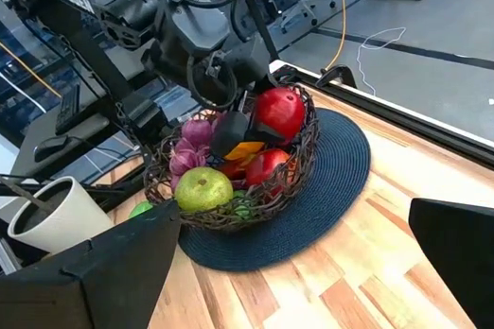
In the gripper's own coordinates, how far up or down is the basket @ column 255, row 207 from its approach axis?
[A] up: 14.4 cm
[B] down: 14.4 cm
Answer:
[B] down: 14.4 cm
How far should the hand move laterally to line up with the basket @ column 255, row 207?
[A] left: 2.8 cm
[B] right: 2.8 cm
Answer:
[A] left: 2.8 cm
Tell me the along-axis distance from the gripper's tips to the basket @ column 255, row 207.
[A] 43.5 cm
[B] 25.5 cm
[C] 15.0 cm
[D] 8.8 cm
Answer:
[B] 25.5 cm
